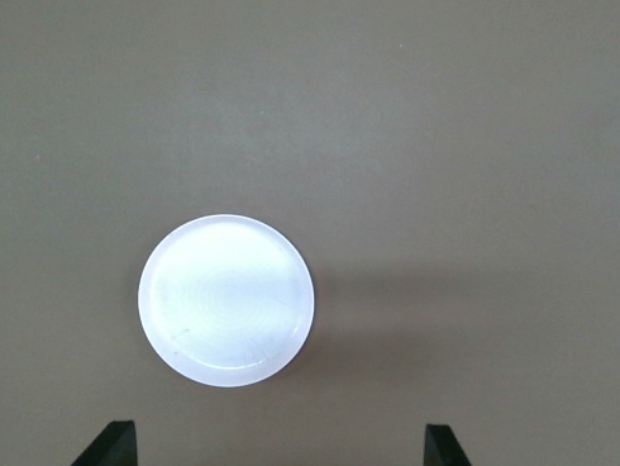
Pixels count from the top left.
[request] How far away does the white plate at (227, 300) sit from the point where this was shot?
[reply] 20.8 in
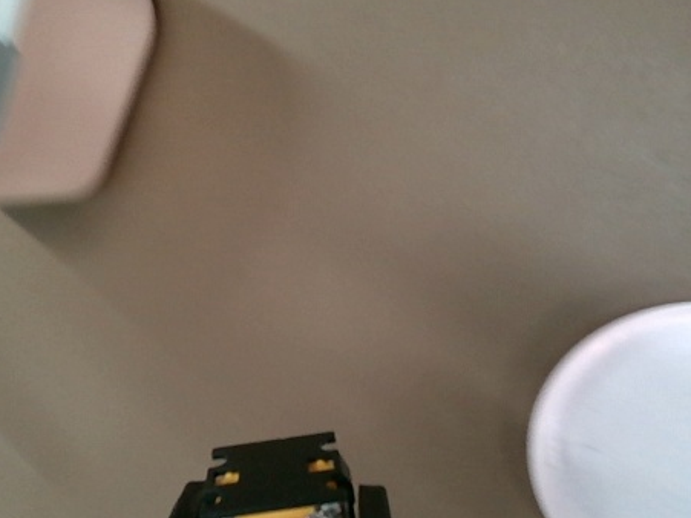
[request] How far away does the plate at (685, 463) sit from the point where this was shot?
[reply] 13.2 in
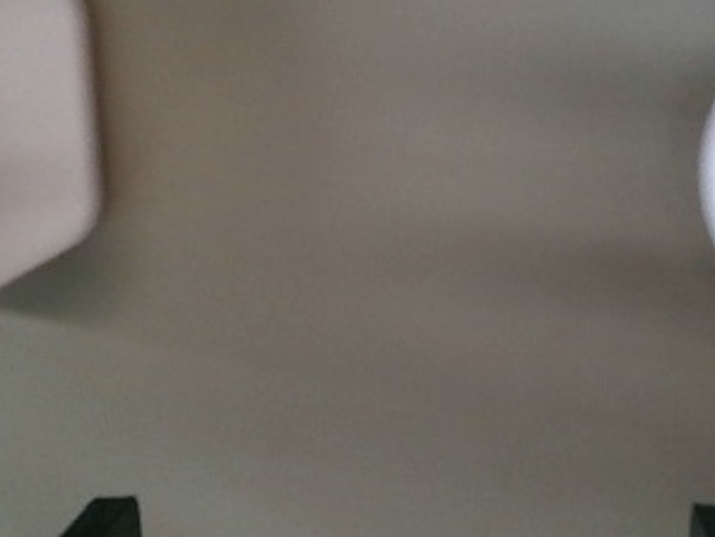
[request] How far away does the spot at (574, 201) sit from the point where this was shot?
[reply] 19.3 in
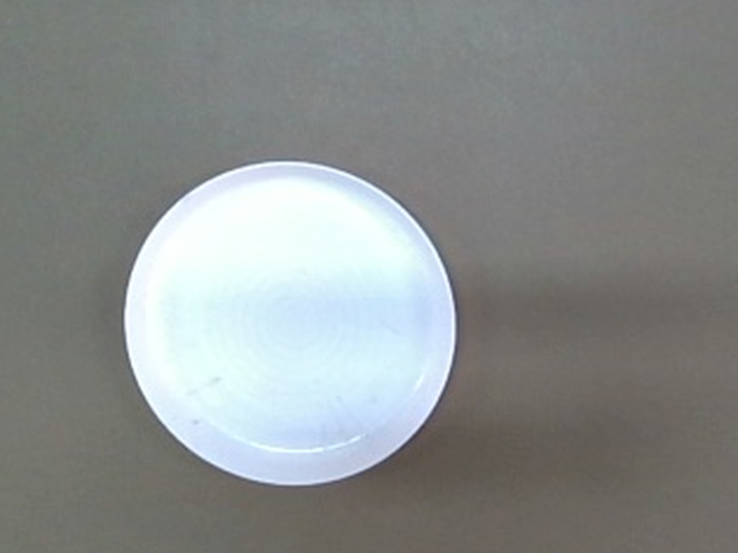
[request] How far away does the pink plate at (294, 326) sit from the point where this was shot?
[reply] 20.7 in
